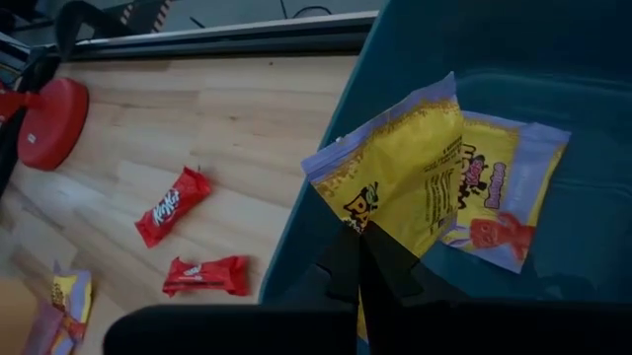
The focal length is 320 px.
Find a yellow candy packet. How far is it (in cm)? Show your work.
Location: (512, 149)
Opposite edges: (470, 252), (517, 121)
Size in pixels = sqrt((517 - 470)^2 + (252 - 121)^2) = 139 px
True size: about 7.7 cm
Depth = focal length * true size / size in pixels = 320 * 7.7 / 139 = 17.7 cm
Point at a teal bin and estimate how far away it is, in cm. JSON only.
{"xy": [536, 53], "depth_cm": 17.2}
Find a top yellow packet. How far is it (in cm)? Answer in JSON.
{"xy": [385, 173], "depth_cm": 10.4}
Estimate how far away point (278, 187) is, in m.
0.259
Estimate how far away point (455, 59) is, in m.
0.193
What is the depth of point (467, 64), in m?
0.195
